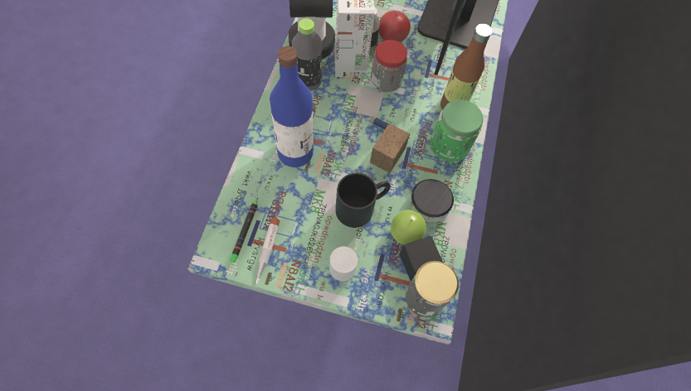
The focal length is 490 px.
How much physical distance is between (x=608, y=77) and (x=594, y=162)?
0.641 feet

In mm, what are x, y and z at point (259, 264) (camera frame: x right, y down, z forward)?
(-162, 130, 925)

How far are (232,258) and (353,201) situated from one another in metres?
0.263

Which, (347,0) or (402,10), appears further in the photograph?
(402,10)

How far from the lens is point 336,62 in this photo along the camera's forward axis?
110.0 centimetres

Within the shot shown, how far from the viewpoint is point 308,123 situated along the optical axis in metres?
0.916

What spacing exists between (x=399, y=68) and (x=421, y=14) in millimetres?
269

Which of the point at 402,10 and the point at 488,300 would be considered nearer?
the point at 402,10

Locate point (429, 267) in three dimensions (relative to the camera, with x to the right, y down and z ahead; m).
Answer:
(0.142, 0.123, 0.837)

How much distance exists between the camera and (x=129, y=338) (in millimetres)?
1627

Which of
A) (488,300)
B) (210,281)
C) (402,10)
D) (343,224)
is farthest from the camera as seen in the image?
(210,281)

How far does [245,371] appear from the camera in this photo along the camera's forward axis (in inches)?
62.99

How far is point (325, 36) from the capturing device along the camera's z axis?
1.152m

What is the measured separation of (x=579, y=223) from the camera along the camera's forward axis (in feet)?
3.281

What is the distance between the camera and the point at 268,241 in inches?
37.07

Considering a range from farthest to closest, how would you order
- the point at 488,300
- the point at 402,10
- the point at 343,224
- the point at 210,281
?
the point at 210,281 > the point at 488,300 > the point at 402,10 > the point at 343,224

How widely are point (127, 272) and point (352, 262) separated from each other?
1143 millimetres

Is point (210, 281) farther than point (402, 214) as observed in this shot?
Yes

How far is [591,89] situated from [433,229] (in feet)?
1.692

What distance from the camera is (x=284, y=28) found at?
225.5 cm

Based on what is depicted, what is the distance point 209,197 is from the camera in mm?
1865

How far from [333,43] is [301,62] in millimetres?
154

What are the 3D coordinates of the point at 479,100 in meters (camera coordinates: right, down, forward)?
(0.307, -0.218, 1.136)
